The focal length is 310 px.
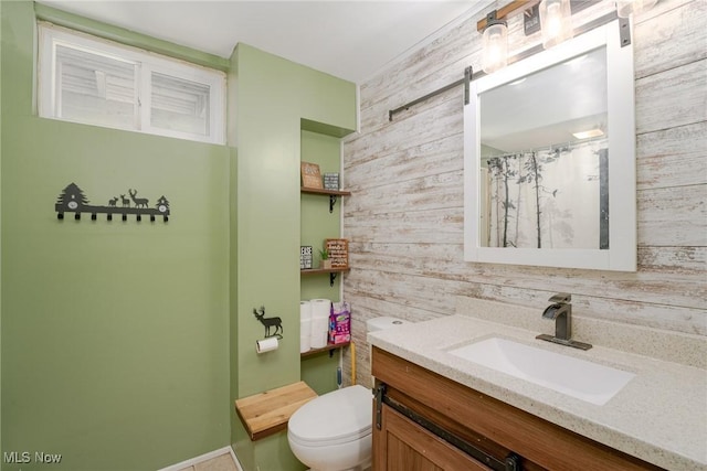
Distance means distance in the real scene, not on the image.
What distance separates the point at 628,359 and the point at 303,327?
5.53 feet

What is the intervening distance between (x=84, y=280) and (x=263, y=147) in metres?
1.20

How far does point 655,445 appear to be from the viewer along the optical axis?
1.82 feet

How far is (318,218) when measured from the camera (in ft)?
7.70

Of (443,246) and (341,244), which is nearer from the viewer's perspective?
(443,246)

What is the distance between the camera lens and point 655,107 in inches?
39.3

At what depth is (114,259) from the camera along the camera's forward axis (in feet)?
5.52

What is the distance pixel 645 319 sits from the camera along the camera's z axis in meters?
1.01

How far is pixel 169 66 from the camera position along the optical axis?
1.91m

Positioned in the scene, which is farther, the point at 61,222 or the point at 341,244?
the point at 341,244

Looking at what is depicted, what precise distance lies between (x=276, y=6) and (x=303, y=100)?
1.92 feet

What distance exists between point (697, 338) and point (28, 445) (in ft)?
9.08

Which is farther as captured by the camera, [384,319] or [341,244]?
[341,244]

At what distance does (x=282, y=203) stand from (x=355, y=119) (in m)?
0.87

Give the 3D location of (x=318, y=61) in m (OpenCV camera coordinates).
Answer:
(-0.23, -1.16, 2.02)

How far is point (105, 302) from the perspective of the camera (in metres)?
1.66

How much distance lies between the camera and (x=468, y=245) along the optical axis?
1.50m

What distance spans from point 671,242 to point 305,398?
1.81 metres

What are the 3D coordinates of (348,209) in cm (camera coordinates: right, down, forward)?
(-4, -21, 238)

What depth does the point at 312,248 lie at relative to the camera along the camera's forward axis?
2.31 m

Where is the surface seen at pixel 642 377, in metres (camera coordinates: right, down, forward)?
(0.80, 0.40, 0.85)
